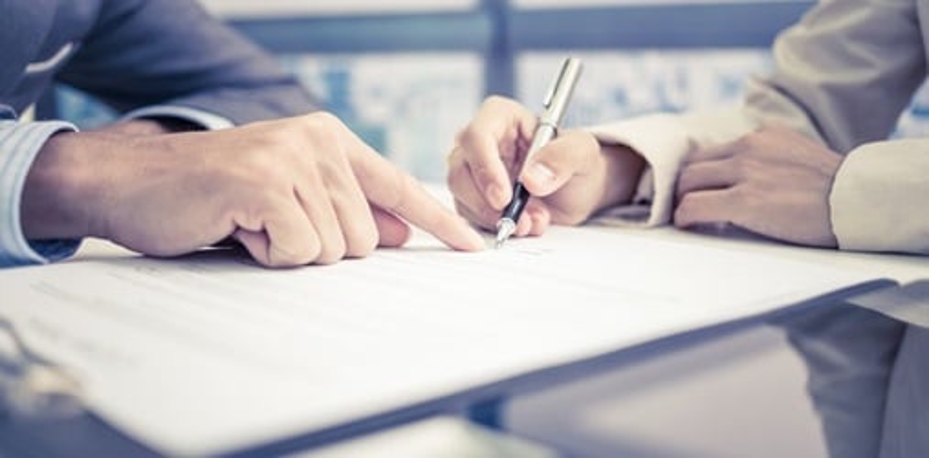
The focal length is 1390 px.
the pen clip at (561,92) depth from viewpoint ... 898 millimetres.
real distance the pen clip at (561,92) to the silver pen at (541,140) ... 45 millimetres.
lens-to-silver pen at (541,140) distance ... 871 millimetres.
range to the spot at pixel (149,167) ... 735 millimetres.
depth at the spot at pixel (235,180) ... 708 millimetres.
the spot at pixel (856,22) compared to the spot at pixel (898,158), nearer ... The spot at pixel (898,158).
